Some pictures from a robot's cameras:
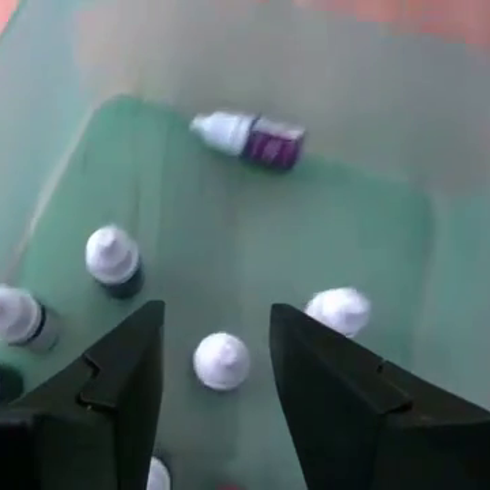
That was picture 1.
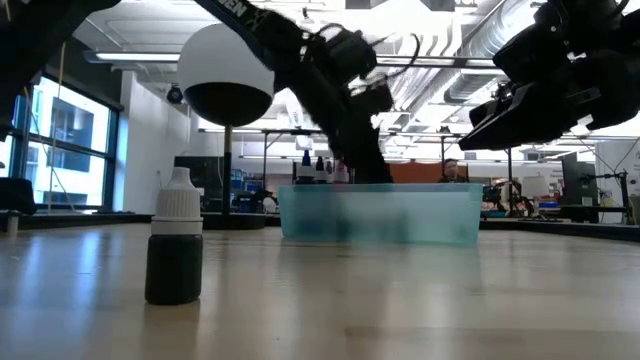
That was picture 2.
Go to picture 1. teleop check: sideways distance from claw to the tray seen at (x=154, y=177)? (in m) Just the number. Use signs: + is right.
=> -0.024
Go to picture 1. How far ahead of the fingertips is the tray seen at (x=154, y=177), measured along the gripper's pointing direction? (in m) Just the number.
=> 0.099
